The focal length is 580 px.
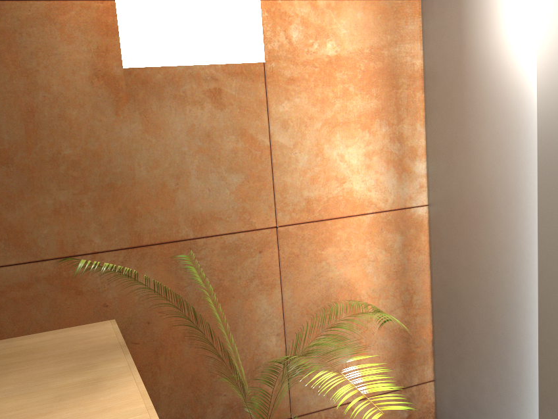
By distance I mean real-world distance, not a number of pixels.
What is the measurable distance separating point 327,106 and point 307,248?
25.5 inches

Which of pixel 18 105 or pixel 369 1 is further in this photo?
pixel 369 1

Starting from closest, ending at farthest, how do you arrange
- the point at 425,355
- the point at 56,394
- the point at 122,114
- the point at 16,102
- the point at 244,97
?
1. the point at 56,394
2. the point at 16,102
3. the point at 122,114
4. the point at 244,97
5. the point at 425,355

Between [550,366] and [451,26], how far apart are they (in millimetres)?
1458

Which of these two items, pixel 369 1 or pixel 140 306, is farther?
pixel 369 1

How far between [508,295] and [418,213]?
0.61 m

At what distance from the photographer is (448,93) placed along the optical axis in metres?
2.66

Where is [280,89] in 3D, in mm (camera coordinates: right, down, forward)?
(5, -522, 2545)

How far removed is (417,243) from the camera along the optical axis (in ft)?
9.52

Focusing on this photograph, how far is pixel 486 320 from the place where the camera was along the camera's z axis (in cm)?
260

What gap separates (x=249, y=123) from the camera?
98.6 inches

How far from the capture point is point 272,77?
2.53 metres

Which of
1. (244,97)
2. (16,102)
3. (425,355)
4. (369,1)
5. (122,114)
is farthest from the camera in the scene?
(425,355)

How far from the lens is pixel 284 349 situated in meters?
2.68

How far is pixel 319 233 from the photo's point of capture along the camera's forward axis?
2.69 meters

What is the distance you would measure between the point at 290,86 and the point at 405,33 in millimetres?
637

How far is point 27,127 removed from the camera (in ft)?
7.12

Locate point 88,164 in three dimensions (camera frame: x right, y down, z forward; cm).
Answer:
(-75, -18, 227)

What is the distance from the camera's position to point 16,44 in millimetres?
2129

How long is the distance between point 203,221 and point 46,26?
3.16 feet

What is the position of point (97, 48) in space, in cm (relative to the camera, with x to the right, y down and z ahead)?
(-70, -62, 224)

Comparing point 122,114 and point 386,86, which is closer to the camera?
point 122,114

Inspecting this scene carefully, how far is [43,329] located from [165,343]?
1.63 ft
